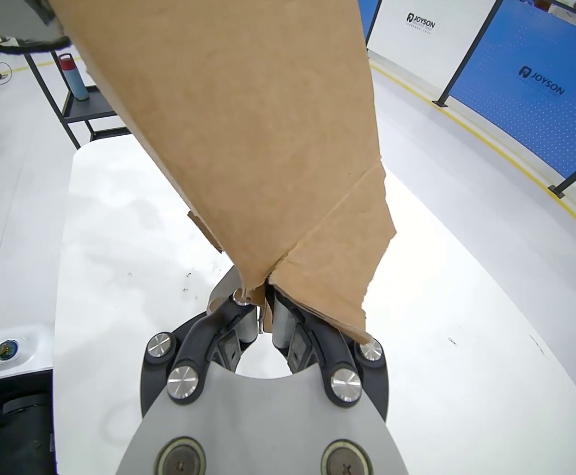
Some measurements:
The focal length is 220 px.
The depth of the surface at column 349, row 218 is 0.090 m.
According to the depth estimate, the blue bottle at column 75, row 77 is 0.886 m from the camera.
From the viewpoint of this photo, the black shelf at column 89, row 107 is 0.923 m away.
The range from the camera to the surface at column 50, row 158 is 1.117 m.
